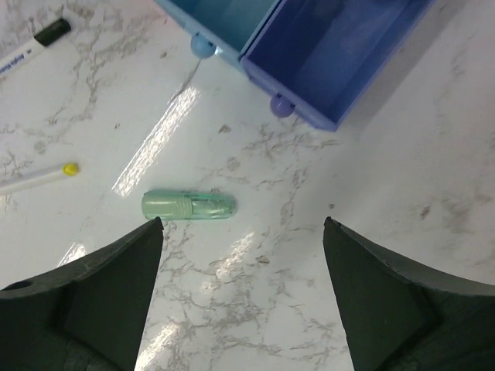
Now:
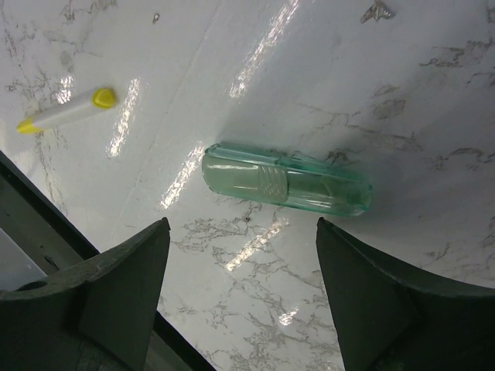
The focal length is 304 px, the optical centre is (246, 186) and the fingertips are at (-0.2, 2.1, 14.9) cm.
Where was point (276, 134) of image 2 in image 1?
[183, 182]
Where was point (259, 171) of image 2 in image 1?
[176, 202]
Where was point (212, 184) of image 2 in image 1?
[147, 213]
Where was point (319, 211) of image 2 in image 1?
[211, 218]
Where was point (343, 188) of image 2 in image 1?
[221, 204]
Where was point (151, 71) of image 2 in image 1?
[108, 153]
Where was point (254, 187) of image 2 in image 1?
[173, 212]
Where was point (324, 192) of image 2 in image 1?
[212, 208]
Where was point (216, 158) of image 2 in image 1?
[151, 197]
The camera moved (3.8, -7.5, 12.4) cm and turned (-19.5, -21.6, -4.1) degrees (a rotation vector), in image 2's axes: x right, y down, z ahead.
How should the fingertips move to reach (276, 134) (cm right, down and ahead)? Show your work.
Match in image 1: (183, 182)
Lens distortion: small
With the camera's turn undone = (183, 182) rotated by (19.5, 21.6, 4.1) degrees = (304, 72)
Parallax in y = 72 - 134 = -62 px
Pixels from centre = 72 - 186 = -114 px
Depth = (focal length · move down - pixels from centre · move ahead) / parallax = (304 · (-7.5) - (-114) · 12.4) / (-62) = (-2280 - (-1413.6)) / (-62) = -866.4 / (-62) = 14.0 cm
Right of the camera = (x - centre x) · depth / focal length = (276 - 246) · 14.0 / 304 = 1.4 cm
Down from the camera = (y - centre y) · depth / focal length = (134 - 186) · 14.0 / 304 = -2.4 cm
Offset = (right, down, depth) - fingertips = (1.4, -2.4, 14.0) - (-0.2, 2.1, 14.9) = (1.6, -4.5, -0.9) cm
Would closing now pinch that exact spot? no
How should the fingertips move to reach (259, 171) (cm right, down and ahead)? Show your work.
Match in image 1: (176, 202)
Lens distortion: small
With the camera's turn undone = (176, 202) rotated by (19.5, 21.6, 4.1) degrees = (296, 94)
Parallax in y = 94 - 171 = -77 px
Pixels from centre = 94 - 186 = -92 px
Depth = (focal length · move down - pixels from centre · move ahead) / parallax = (304 · (-7.5) - (-92) · 12.4) / (-77) = (-2280 - (-1140.8)) / (-77) = -1139.2 / (-77) = 14.8 cm
Right of the camera = (x - centre x) · depth / focal length = (259 - 246) · 14.8 / 304 = 0.6 cm
Down from the camera = (y - centre y) · depth / focal length = (171 - 186) · 14.8 / 304 = -0.7 cm
Offset = (right, down, depth) - fingertips = (0.6, -0.7, 14.8) - (-0.2, 2.1, 14.9) = (0.8, -2.8, -0.1) cm
Would closing now pinch that exact spot? no
